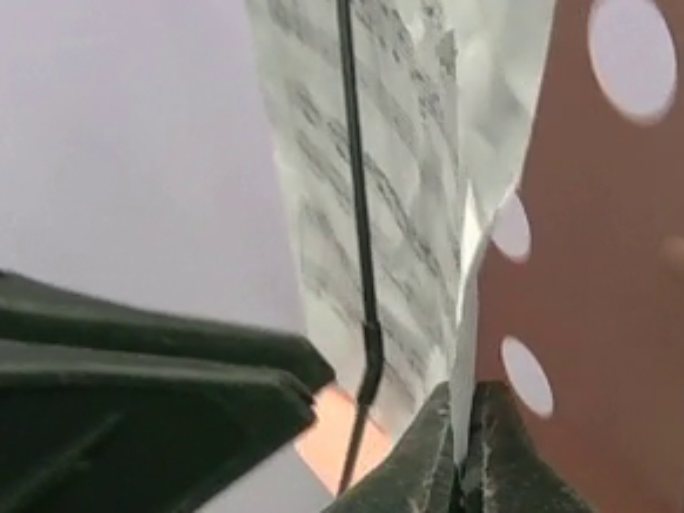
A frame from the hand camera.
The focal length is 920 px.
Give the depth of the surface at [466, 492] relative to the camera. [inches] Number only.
3.7

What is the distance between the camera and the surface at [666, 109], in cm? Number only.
13.3

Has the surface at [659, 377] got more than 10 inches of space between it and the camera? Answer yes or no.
No.

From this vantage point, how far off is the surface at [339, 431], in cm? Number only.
29.6

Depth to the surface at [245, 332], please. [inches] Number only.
7.9

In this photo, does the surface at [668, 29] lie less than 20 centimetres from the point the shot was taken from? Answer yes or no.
Yes.

